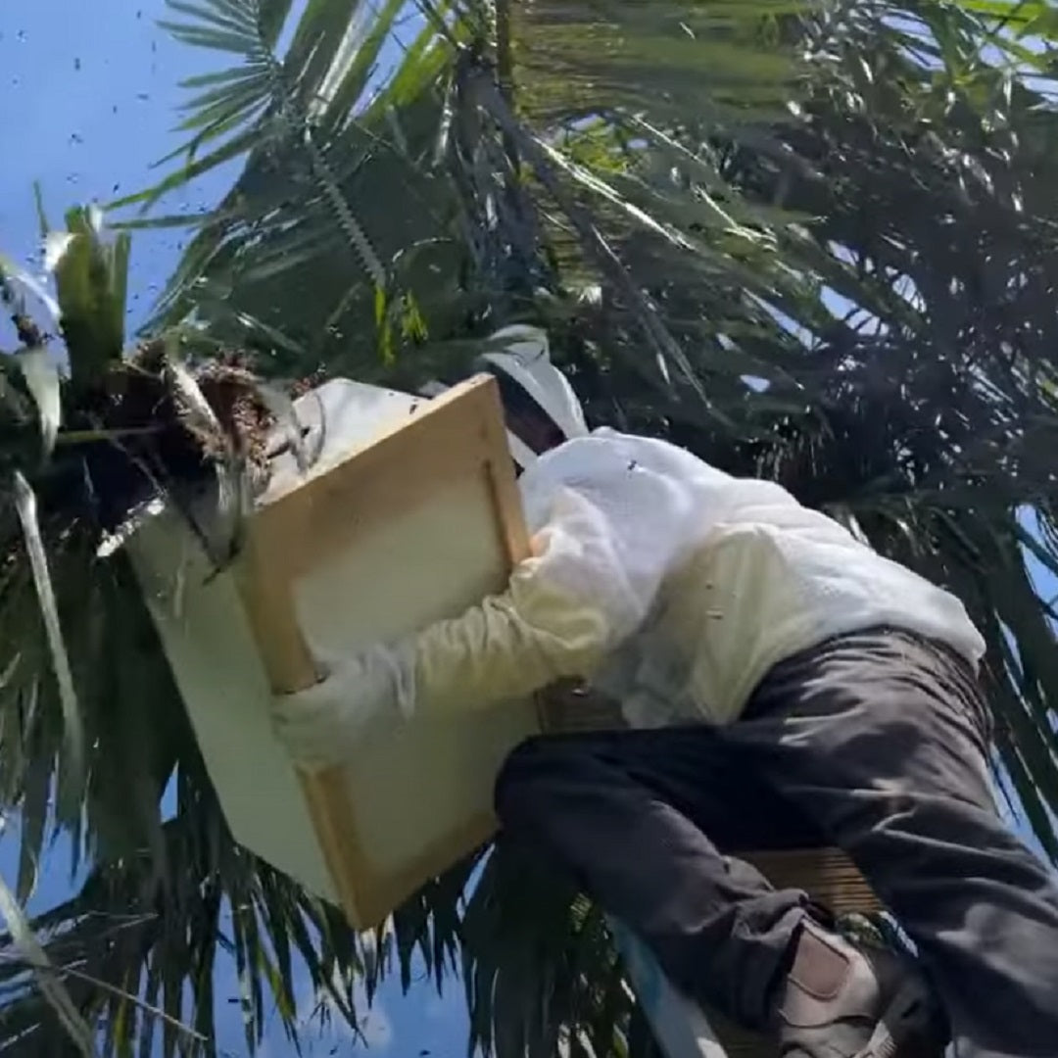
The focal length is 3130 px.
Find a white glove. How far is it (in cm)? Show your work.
Location: (343, 705)
Edge pixels: (283, 745), (407, 661)
Size in pixels = sqrt((407 - 283)**2 + (745 - 661)**2) = 150 px
True size ~ 14.5 cm
Distance = focal length * true size / size in pixels = 3130 * 14.5 / 150 = 302.6 cm
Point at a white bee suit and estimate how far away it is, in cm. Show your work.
Location: (645, 599)
Edge pixels: (279, 710), (956, 599)
Size in pixels = sqrt((956 - 279)**2 + (710 - 599)**2) = 686 px
True size ~ 72.4 cm
Distance = focal length * true size / size in pixels = 3130 * 72.4 / 686 = 330.3 cm
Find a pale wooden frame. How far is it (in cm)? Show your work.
Location: (327, 528)
Edge pixels: (353, 922), (424, 401)
Size in pixels = sqrt((424 - 353)**2 + (922 - 401)**2) = 526 px
True size ~ 51.4 cm
Distance = focal length * true size / size in pixels = 3130 * 51.4 / 526 = 305.9 cm
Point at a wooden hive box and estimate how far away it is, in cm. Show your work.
Location: (340, 597)
Edge pixels: (318, 893), (382, 394)
Size in pixels = sqrt((382 - 318)**2 + (893 - 394)**2) = 503 px
True size ~ 50.3 cm
Distance = focal length * true size / size in pixels = 3130 * 50.3 / 503 = 313.0 cm
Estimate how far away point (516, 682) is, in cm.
319.5
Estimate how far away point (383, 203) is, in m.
3.744
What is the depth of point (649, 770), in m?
3.204
